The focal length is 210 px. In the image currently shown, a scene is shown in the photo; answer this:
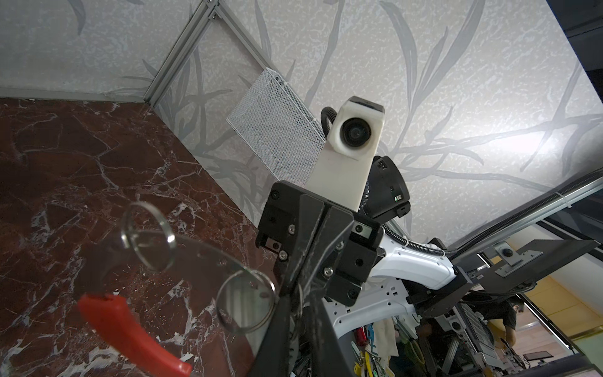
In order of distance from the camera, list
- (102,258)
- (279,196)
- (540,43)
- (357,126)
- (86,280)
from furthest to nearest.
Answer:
(540,43) → (102,258) → (86,280) → (279,196) → (357,126)

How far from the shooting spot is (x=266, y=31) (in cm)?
61.4

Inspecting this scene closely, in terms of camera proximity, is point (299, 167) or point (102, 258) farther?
point (299, 167)

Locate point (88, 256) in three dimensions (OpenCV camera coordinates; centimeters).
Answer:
(-35.7, 10.8, 35.4)

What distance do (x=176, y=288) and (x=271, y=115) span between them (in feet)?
1.64

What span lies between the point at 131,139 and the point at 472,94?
918mm

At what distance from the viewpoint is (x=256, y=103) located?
2.176 feet

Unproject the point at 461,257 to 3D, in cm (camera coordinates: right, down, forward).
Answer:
(51.2, 20.9, 67.2)

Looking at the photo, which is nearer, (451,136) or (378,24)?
(378,24)

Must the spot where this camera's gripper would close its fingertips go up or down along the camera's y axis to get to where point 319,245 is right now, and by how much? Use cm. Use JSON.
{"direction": "up", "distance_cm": 1.8}

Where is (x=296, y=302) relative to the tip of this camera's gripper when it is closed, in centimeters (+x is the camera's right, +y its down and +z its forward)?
(-0.1, 0.0, 0.5)

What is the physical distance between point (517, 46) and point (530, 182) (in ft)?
1.15

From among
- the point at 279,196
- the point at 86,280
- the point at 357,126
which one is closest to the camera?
the point at 357,126

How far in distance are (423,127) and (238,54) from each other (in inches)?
23.28

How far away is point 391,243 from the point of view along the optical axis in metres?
0.34

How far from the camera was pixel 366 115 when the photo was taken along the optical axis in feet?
0.48

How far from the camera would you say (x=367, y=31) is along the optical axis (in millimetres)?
574

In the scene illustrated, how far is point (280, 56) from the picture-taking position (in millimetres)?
629

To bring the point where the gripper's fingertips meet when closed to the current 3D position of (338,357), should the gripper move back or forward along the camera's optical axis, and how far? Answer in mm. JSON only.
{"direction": "back", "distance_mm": 32}

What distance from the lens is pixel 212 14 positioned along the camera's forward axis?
613 mm

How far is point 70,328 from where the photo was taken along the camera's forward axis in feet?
0.97

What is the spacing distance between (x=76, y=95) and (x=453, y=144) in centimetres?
99.7

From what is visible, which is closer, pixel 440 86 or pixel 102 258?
pixel 102 258

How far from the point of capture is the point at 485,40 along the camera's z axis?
0.53 meters

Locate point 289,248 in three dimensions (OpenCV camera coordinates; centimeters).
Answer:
(-0.9, 4.4, 16.3)

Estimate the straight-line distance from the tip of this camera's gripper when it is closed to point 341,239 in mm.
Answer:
63

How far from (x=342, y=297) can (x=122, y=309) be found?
0.14 metres
